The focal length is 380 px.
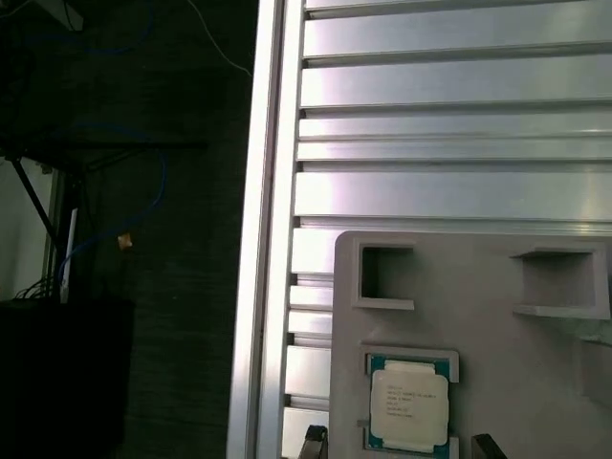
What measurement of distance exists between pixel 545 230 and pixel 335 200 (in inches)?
5.32

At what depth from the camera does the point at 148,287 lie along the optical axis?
1.072 m

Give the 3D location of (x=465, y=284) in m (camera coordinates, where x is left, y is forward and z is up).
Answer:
(-0.099, 0.235, -0.031)

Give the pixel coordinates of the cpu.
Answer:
(408, 403)

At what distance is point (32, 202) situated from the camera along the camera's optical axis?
1.007 meters

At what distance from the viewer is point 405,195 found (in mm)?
251

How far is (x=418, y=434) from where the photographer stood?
210mm

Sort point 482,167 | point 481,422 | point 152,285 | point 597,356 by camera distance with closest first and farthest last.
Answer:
point 597,356 < point 481,422 < point 482,167 < point 152,285

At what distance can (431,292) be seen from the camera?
0.776 feet

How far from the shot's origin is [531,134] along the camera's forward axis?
0.805 ft

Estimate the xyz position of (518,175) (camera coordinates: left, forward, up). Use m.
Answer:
(-0.138, 0.244, 0.038)

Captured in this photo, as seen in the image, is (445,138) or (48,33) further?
(48,33)

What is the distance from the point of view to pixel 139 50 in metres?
1.158

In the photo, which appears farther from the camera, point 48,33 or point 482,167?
point 48,33

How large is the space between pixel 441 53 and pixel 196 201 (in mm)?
920

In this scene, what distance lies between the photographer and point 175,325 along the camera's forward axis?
3.441 ft

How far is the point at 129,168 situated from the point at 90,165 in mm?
129

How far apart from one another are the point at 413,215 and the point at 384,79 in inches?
3.79
